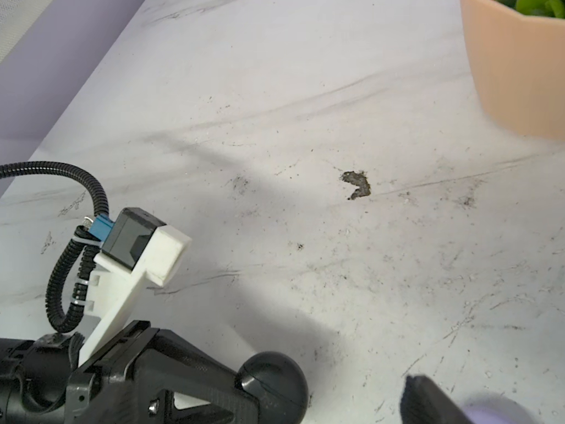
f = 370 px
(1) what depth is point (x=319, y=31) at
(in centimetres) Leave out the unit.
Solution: 43.6
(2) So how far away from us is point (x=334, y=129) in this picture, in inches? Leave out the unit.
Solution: 14.5
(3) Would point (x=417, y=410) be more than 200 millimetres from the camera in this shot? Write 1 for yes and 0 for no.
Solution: 0
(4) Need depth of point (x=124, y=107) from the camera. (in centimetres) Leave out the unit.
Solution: 52.9
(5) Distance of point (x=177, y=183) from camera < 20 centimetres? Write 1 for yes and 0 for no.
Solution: 0
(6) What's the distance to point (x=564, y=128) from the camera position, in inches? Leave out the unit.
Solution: 10.5
